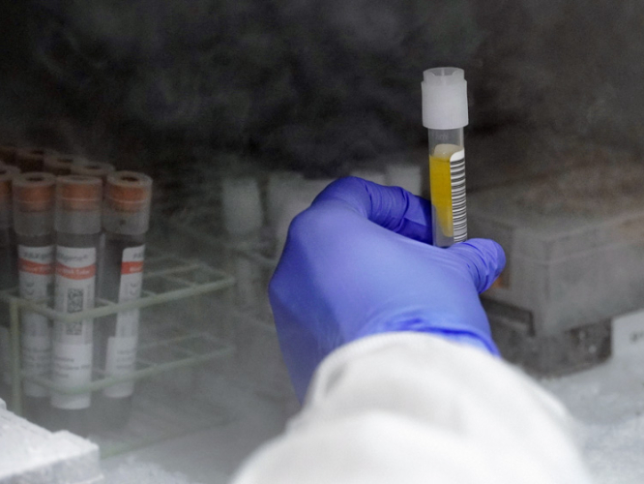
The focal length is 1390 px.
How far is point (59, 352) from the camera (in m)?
0.618
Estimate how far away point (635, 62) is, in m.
0.755
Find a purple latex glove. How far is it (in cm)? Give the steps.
Position in the image: (374, 276)
Edges: (270, 286), (502, 264)
Apparent span = sqrt((502 - 270)^2 + (286 - 264)^2) = 233 px
True span ≈ 9.7 cm
Distance from the camera = focal length * true span / apparent span = 1390 * 9.7 / 233 = 57.9 cm
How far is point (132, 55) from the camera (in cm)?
62.3
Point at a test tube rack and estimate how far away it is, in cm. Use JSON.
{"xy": [151, 349], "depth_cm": 64.9}
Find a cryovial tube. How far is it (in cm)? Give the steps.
Position in the image: (75, 296)
Edges: (71, 431), (80, 175)
Apparent span = sqrt((80 - 71)^2 + (431 - 175)^2) = 256 px
True span ≈ 11.3 cm
Distance from the camera = focal length * true span / apparent span = 1390 * 11.3 / 256 = 61.4 cm
